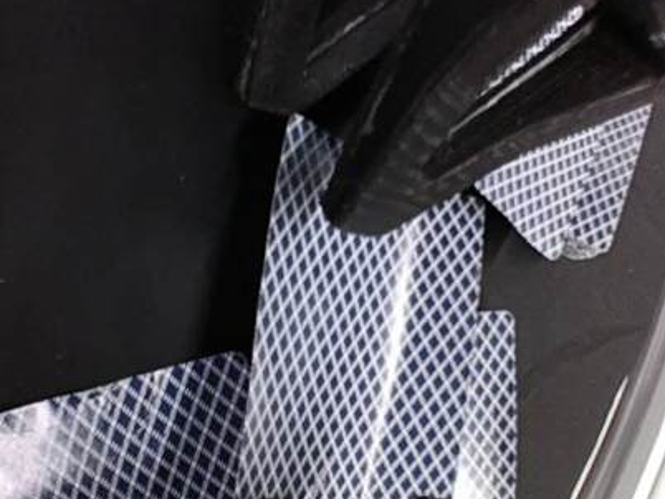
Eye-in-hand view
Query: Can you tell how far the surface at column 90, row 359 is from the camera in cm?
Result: Close to 9.8 cm.
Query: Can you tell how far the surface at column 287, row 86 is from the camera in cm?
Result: Roughly 11.5 cm from the viewpoint.
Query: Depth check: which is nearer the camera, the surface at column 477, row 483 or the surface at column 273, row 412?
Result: The surface at column 273, row 412, by the look of it.
